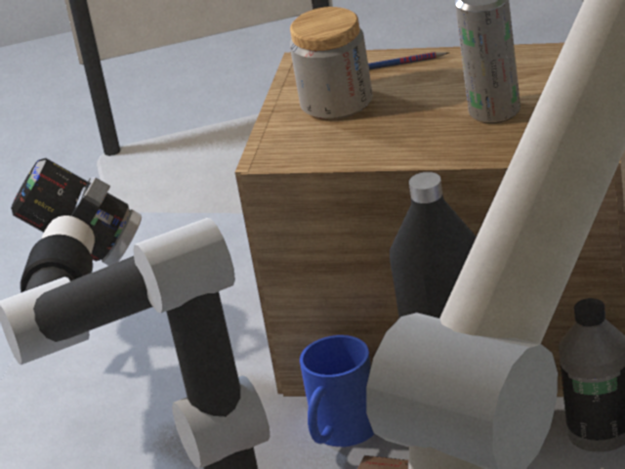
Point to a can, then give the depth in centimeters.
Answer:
[488, 60], 212.7 centimeters

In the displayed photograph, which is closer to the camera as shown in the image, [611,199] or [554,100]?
[554,100]

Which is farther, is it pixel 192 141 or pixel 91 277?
pixel 192 141

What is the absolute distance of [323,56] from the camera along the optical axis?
2180 millimetres

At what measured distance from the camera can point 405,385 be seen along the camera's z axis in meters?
1.539

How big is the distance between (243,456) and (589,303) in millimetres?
373

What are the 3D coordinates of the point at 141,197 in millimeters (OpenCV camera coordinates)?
(-271, -58, 3405)

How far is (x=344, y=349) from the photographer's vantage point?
223.9cm

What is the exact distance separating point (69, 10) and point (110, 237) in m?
1.137

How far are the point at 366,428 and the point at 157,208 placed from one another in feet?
3.974

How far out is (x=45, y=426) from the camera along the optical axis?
233.0 centimetres

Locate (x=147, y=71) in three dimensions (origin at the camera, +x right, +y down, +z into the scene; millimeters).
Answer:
(-364, -360, 4758)

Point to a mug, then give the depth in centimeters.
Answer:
(337, 390), 218.4 centimeters

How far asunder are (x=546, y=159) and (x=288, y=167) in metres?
0.598

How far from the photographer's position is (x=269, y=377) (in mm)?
2344

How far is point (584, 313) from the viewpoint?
2.094m

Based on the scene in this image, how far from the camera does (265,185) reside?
2163mm

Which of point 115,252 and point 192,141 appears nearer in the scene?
point 115,252

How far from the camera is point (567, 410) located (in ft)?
7.069
